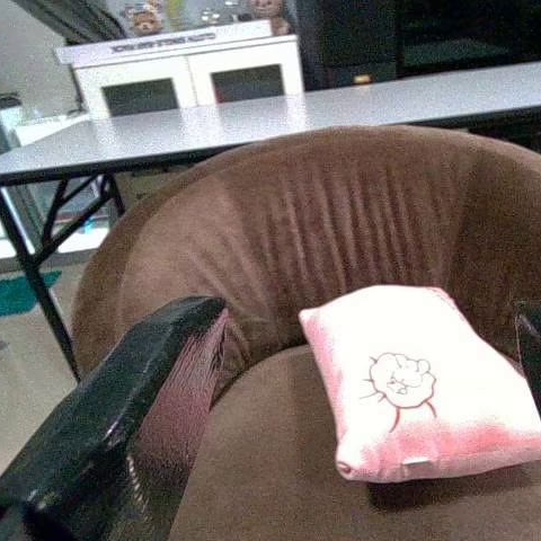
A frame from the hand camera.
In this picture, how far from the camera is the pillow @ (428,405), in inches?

18.8

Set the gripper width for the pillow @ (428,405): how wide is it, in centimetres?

22.0

